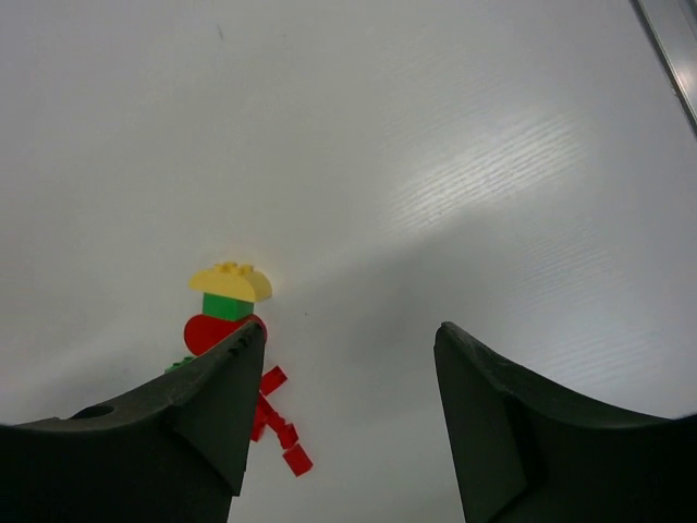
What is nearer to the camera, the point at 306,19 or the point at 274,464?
the point at 306,19

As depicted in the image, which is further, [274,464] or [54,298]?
[54,298]

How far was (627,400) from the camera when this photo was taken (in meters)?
0.314

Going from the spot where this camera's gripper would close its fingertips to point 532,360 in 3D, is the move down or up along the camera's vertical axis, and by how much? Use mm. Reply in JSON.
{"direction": "down", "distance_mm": 50}

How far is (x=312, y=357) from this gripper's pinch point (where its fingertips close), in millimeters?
230

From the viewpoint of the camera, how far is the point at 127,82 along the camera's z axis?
377 millimetres

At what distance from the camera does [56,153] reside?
1.326ft

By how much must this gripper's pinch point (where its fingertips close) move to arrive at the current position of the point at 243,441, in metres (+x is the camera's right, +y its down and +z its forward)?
(-0.029, 0.027, -0.029)

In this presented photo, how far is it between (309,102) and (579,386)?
0.303m

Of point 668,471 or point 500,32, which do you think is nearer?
point 668,471

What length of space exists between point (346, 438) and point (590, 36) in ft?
1.182

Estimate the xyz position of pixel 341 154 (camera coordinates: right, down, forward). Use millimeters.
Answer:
(-10, -88, 341)

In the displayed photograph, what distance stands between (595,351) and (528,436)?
11.38 inches

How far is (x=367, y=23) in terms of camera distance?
1.066 ft

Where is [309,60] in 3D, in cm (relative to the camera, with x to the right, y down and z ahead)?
(-3.5, -16.2, 33.8)

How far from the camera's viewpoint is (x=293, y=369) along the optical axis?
1.227 ft

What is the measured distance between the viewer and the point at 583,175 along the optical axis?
30.4cm

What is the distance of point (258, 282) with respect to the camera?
1.161 ft

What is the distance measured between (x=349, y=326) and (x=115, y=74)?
1.002 feet

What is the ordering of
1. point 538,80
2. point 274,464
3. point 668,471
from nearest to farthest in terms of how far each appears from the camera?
point 668,471 < point 538,80 < point 274,464

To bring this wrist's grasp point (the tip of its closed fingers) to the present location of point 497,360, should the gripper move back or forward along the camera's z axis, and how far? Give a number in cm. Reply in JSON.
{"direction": "back", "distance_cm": 4.4}

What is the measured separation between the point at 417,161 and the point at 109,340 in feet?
1.110

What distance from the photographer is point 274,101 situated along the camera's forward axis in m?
0.349

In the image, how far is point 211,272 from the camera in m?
0.348

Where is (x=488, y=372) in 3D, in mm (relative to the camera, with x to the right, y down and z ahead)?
(30, 24, 96)

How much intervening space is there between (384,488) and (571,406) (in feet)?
1.109

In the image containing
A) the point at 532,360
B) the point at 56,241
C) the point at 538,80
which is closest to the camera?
the point at 538,80
